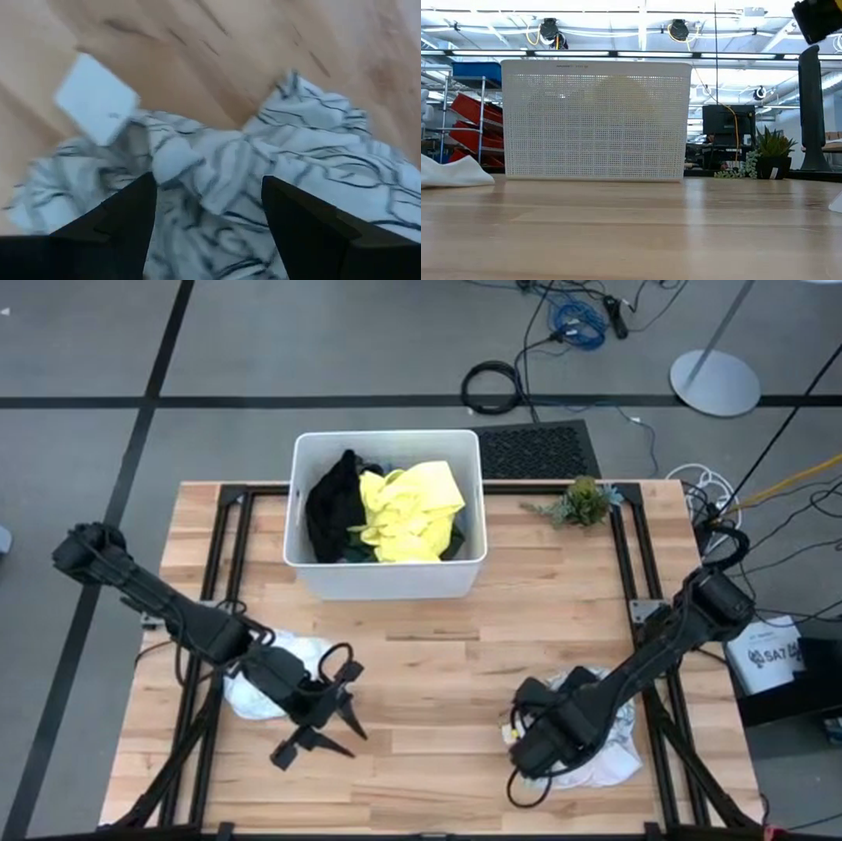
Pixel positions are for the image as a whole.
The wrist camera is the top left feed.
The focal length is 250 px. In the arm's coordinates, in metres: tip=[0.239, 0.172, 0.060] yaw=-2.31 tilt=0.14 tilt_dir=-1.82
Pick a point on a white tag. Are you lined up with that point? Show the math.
White tag: pixel (97, 98)
Going straight down, the gripper lands at: (211, 184)
Offset right in the image ≈ -0.054 m
Offset up in the image ≈ 0.032 m
Image right, in the arm's axes = (cos(yaw), sin(yaw)) = (cos(-2.31), sin(-2.31)) = (-0.674, -0.739)
Image up, in the arm's axes = (-sin(yaw), cos(yaw)) = (0.739, -0.674)
Move = offset right × image right + offset up × image up = -0.054 × (-0.674, -0.739) + 0.032 × (0.739, -0.674) = (0.060, 0.018) m
Target = tip + move = (0.239, 0.172) + (0.060, 0.018) = (0.299, 0.190) m
Distance to move = √(0.060² + 0.018²) = 0.063 m
Lined up (within 0.02 m)? 0.063 ≥ 0.02, so no
